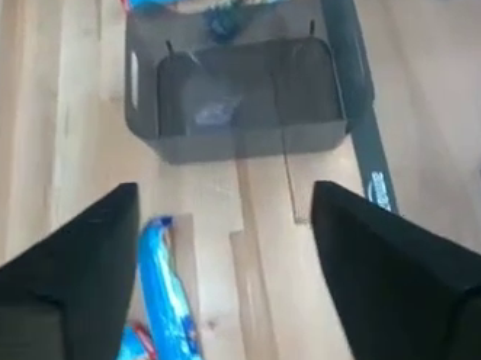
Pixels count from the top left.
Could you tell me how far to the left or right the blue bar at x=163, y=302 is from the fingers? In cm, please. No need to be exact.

3 to the left

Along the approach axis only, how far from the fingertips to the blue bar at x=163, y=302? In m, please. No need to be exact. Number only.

0.21

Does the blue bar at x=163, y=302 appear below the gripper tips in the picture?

yes

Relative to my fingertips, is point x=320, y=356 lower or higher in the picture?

lower

